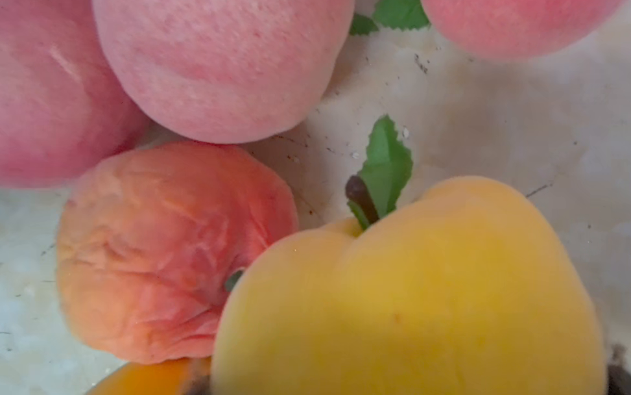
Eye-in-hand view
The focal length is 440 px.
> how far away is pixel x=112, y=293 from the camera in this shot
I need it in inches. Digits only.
5.5
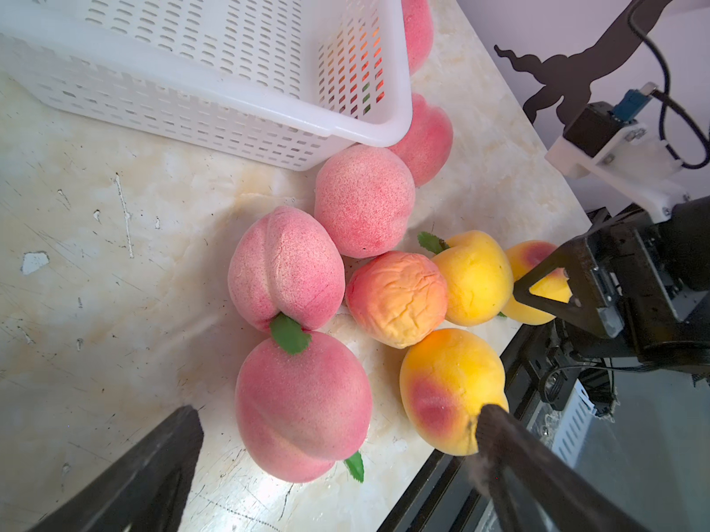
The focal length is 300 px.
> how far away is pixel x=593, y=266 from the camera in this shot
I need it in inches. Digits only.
8.5
